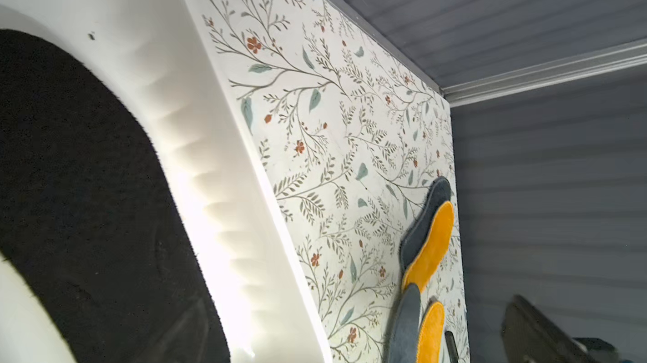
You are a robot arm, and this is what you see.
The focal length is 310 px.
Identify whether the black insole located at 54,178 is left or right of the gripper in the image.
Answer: Left.
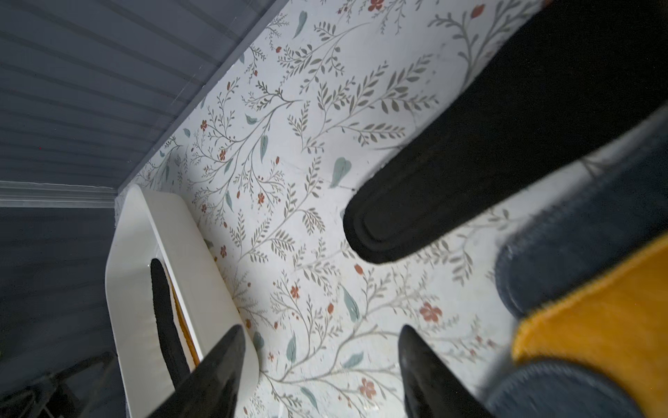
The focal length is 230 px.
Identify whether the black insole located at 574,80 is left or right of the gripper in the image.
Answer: Right.
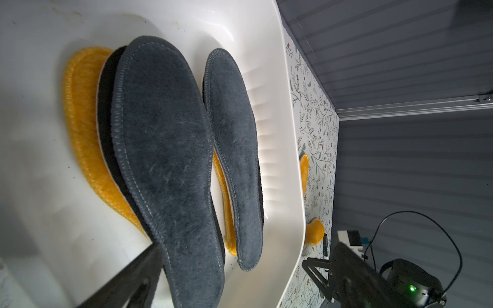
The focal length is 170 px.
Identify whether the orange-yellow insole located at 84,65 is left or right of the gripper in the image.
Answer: Left.
